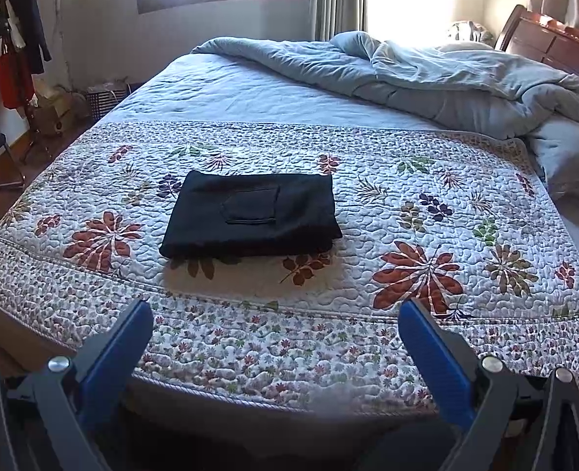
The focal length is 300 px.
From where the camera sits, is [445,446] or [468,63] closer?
[445,446]

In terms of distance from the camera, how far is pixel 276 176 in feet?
1.943

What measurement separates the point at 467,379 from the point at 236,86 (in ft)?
4.307

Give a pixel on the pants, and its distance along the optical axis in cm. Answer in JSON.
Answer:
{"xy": [253, 214], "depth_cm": 53.1}

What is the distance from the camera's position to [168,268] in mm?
495

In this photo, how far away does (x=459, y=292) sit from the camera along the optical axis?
45.7 centimetres

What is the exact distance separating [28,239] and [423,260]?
2.798 feet

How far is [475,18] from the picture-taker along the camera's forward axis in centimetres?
146.7

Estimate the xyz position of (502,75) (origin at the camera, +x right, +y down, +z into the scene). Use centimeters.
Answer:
(79.0, -56.7, 77.1)

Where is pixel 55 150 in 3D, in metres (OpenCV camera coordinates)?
(-1.800, -0.632, 1.722)

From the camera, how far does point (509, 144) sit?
0.731m

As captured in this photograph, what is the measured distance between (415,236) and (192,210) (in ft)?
1.422

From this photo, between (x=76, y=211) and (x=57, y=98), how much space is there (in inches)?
84.32

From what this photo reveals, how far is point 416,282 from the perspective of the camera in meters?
0.476

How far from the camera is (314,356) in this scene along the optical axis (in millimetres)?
401

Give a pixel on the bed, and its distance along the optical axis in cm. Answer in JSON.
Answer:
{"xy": [323, 368], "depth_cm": 38.8}

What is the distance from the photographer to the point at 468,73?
0.770 metres

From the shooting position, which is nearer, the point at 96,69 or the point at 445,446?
the point at 445,446

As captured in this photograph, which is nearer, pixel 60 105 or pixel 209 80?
pixel 209 80
